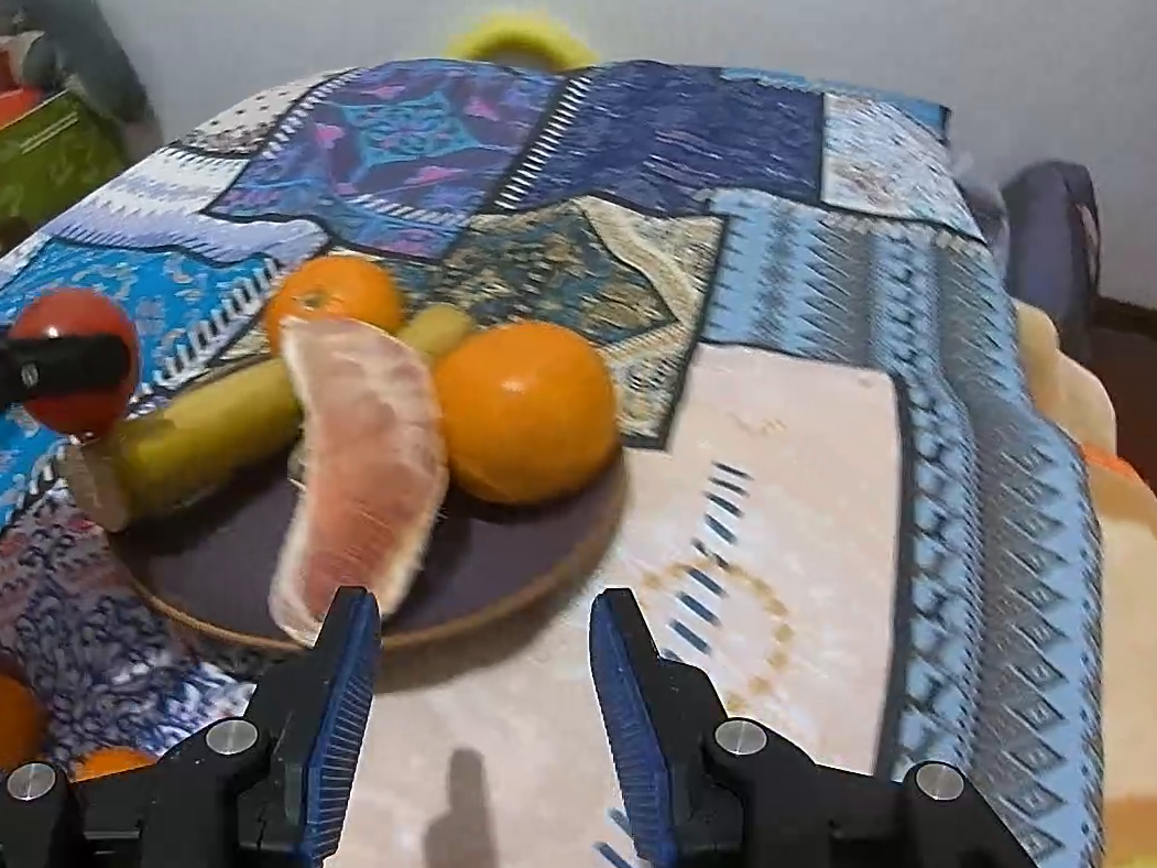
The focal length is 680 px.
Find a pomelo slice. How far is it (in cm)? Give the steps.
Position in the image: (379, 473)
Opposite edges: (304, 481), (446, 488)
Apparent span = sqrt((446 - 304)^2 + (488 - 481)^2) = 142 px
Real span: about 4.1 cm
Depth = focal length * real span / apparent span = 680 * 4.1 / 142 = 19.6 cm
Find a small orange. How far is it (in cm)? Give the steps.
Position in the image: (526, 393)
Opposite edges: (512, 324), (545, 500)
Apparent span = sqrt((545 - 512)^2 + (500 - 324)^2) = 179 px
Real span: about 5.8 cm
Depth = focal length * real span / apparent span = 680 * 5.8 / 179 = 22.0 cm
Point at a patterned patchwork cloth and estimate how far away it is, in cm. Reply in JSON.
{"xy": [857, 528], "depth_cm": 20.2}
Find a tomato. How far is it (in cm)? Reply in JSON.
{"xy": [61, 313], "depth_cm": 17.7}
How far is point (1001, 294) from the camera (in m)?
0.29
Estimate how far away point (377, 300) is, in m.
0.28
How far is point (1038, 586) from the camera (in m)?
0.17
